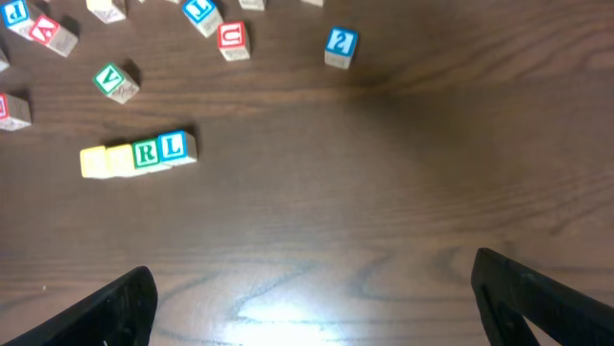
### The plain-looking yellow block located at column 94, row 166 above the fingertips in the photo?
Yes.

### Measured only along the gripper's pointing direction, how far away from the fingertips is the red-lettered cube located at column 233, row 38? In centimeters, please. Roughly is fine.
Roughly 31 centimeters ahead of the tips.

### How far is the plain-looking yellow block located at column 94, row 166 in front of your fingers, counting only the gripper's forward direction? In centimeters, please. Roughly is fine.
Estimated 24 centimeters.

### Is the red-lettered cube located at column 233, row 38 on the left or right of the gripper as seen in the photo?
Pretty sure it's left.

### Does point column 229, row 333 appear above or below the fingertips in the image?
In the image, point column 229, row 333 is below the fingertips.

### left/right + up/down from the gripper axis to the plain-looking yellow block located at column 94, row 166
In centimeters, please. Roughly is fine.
Move the gripper 23 centimeters to the left and 7 centimeters down.

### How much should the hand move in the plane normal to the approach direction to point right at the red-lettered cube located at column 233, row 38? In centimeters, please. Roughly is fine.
The alignment correction needed for the red-lettered cube located at column 233, row 38 in gripper coordinates is 8 centimeters to the left and 6 centimeters up.

